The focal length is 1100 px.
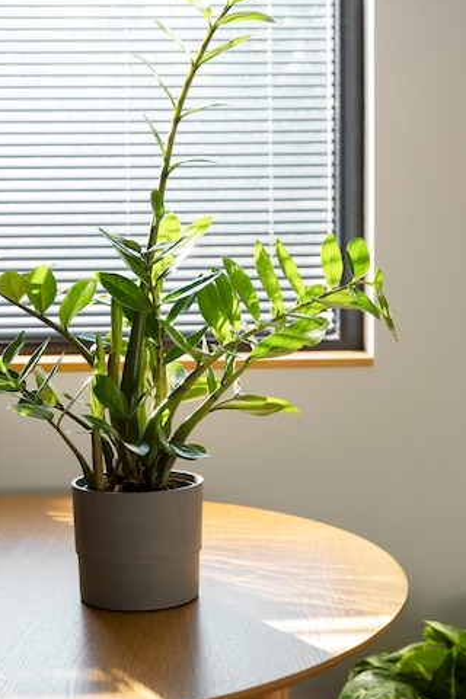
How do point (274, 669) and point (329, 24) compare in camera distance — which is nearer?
point (274, 669)

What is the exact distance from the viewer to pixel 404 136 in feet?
6.87

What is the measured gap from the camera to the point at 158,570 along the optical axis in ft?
4.35

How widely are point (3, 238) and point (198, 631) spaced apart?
3.82 feet

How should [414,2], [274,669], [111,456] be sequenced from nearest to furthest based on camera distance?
[274,669] → [111,456] → [414,2]

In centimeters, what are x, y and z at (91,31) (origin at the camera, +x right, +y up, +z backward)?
(-28, 63, -219)

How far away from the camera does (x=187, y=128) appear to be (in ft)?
7.31

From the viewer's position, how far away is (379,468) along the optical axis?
7.02 ft

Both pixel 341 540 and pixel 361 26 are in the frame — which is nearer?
pixel 341 540

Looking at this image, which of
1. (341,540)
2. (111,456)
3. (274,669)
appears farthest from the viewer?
(341,540)

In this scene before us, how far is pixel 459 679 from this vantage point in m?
1.76

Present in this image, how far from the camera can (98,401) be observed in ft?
4.30

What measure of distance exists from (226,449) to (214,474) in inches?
2.1

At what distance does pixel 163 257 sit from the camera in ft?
4.31

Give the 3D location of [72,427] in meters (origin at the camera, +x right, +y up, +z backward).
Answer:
(-0.31, -0.15, -2.11)

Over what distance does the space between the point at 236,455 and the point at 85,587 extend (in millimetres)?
778

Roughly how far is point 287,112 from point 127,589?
121cm

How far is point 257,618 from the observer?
1.33m

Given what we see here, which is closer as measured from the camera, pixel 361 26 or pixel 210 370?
pixel 210 370

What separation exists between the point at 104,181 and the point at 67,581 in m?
0.99

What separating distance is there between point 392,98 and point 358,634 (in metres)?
1.16

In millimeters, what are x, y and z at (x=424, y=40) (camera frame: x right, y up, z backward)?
(361, 584, -2087)

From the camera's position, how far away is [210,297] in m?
1.39
